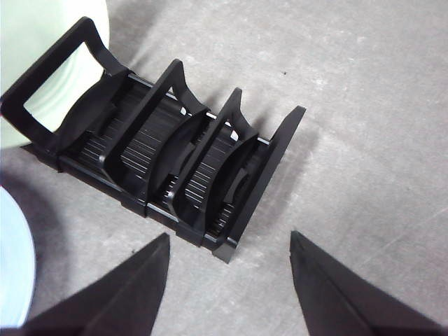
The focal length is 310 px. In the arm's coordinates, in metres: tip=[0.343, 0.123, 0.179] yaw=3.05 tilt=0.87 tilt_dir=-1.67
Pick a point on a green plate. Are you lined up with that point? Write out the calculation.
Green plate: at (41, 41)
Spot straight below the gripper: (225, 293)
Offset right in the image ≈ -0.191 m
Offset up in the image ≈ 0.229 m
Image right, in the arm's axes = (cos(yaw), sin(yaw)) = (cos(3.05), sin(3.05)) = (-0.996, 0.091)
Image up, in the arm's axes = (-sin(yaw), cos(yaw)) = (-0.091, -0.996)
Move = offset right * image right + offset up * image up = -0.191 * (-0.996, 0.091) + 0.229 * (-0.091, -0.996) = (0.169, -0.245) m
New position = tip + move = (0.343, 0.123) + (0.169, -0.245) = (0.512, -0.122) m
Length of the move = sqrt(0.169^2 + (-0.245)^2) = 0.298 m
Lined up (within 0.02 m)? 0.298 >= 0.02, so no
